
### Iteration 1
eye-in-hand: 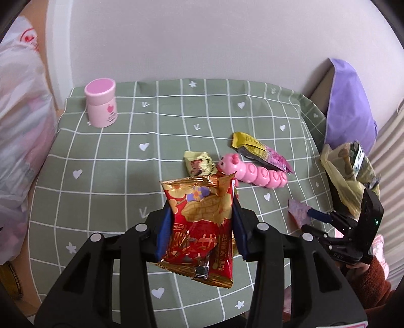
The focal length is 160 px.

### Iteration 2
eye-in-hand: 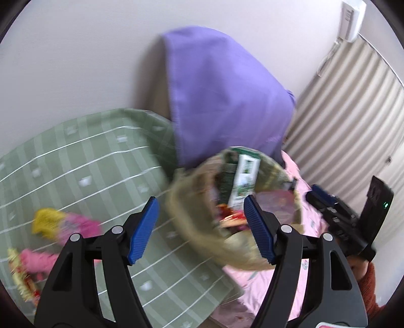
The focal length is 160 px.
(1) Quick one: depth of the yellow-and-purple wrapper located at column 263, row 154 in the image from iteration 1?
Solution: 26.1 cm
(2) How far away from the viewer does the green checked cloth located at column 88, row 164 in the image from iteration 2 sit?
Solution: 20.9 cm
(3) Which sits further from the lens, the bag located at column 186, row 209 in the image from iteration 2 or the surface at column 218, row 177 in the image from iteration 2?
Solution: the surface at column 218, row 177 in the image from iteration 2
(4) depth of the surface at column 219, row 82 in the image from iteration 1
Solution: 29.5 cm
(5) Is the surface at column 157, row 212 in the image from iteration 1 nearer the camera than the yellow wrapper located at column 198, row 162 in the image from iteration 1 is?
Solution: yes
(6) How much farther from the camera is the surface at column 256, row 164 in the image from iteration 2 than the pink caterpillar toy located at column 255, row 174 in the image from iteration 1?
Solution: 6.2 cm
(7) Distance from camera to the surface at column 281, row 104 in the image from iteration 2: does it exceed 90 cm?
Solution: no
